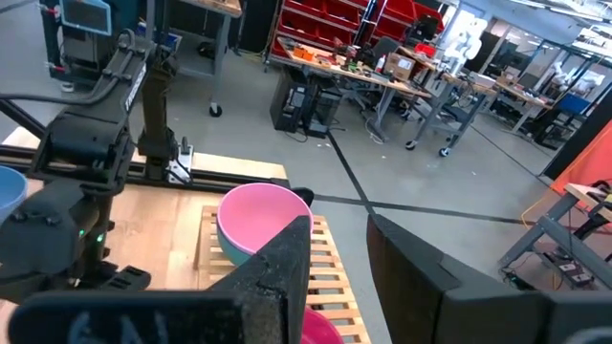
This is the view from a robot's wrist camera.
between the spot at pixel (x=459, y=291) and the spot at pixel (x=513, y=216) which is further from camera
=> the spot at pixel (x=513, y=216)
the depth at the spot at pixel (x=228, y=241)?
=> about 44.3 centimeters
Estimate how far from the lens the spot at pixel (x=170, y=205) is.
=> about 78.1 centimeters
Estimate the true distance between the spot at pixel (x=480, y=86) and the spot at pixel (x=513, y=216).
=> about 151.5 centimeters
Depth of the spot at pixel (x=480, y=86) from the viewer?
=> about 354.5 centimeters
Say which is nearer to the lens: the spot at pixel (x=317, y=174) or the spot at pixel (x=346, y=290).
=> the spot at pixel (x=346, y=290)
Quick check: how far is the spot at pixel (x=459, y=291) from the spot at pixel (x=228, y=241)?
=> about 41.9 centimeters
